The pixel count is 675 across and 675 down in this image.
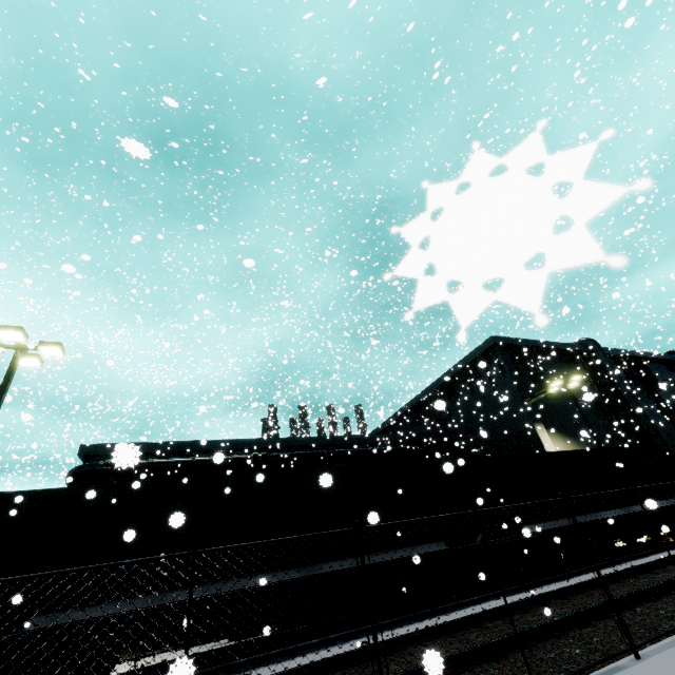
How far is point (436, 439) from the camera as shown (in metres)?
33.2

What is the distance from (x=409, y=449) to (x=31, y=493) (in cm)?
2747

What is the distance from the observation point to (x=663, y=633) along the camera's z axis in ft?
17.4

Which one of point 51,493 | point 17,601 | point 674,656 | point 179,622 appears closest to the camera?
point 17,601

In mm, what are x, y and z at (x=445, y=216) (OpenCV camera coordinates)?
(68, -76, 214)

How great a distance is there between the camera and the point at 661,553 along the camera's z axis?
12.9m

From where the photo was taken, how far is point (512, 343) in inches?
1160

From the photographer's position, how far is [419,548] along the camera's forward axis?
9.93 meters

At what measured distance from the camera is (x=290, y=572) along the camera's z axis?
8.53 metres

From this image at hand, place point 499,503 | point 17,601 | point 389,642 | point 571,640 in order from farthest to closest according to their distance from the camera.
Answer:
point 499,503
point 389,642
point 571,640
point 17,601

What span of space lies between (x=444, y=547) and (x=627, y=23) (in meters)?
13.3

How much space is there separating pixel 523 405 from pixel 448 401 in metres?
9.16

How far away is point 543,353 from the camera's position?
105 ft

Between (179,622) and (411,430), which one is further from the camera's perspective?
(411,430)

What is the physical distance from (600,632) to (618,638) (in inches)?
12.4

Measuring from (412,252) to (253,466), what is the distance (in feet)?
90.6

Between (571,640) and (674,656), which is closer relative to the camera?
(674,656)

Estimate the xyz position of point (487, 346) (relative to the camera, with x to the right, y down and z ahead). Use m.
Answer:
(13.07, 0.78, 29.34)

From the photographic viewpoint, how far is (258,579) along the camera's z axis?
8211 mm

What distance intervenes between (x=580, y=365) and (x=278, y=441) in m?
29.0

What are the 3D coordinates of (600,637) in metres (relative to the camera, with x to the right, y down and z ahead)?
(4.40, 5.02, 5.65)

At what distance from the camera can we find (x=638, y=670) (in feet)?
15.1
